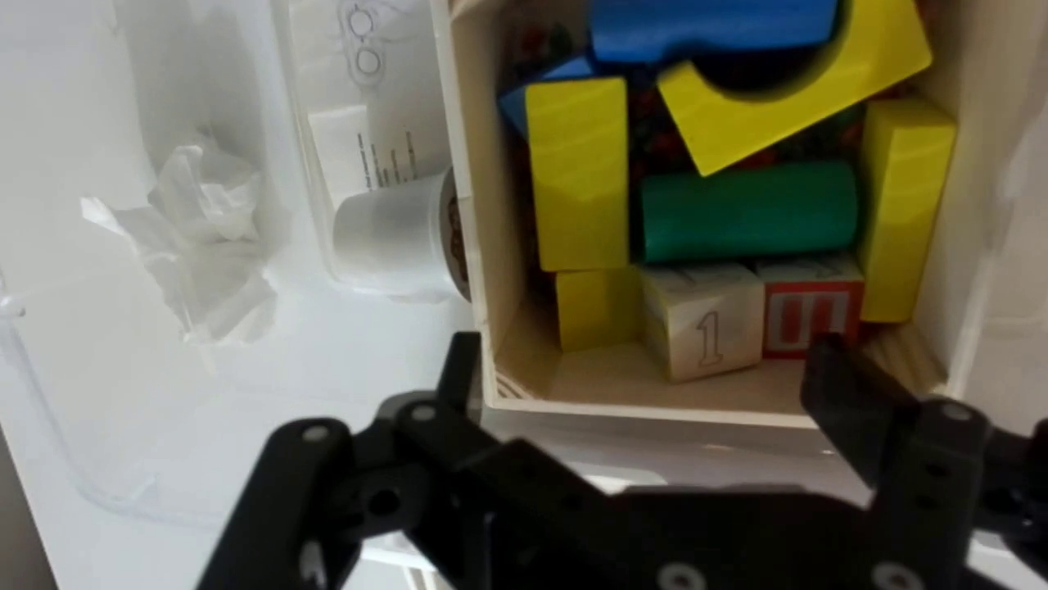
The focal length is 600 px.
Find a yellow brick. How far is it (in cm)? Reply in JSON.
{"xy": [911, 132], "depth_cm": 15.8}
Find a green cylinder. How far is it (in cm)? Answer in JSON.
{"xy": [780, 210], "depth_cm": 17.7}
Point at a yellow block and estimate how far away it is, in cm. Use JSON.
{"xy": [576, 109], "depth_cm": 17.7}
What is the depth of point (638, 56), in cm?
16.9
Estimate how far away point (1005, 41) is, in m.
0.140
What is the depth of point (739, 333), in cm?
18.4
